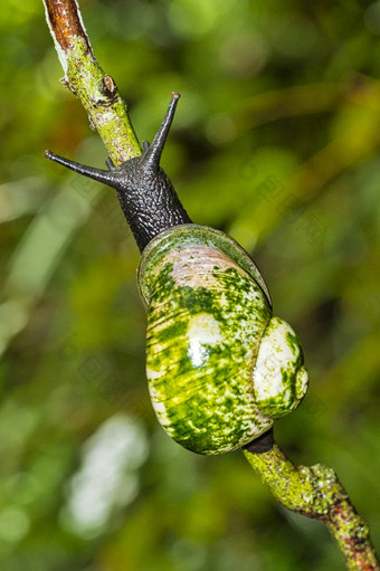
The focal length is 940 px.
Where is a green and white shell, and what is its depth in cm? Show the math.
Pixel: (215, 343)
Opposite edges: (181, 227), (244, 444)
Span in pixels = sqrt((244 - 181)^2 + (444 - 227)^2) = 226 px
Actual span ≈ 4.2 cm
Depth = focal length * actual span / span in pixels = 940 * 4.2 / 226 = 17.5 cm
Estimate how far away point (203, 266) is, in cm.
18.0
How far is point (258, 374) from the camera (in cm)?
17.3
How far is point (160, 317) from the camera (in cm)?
17.7
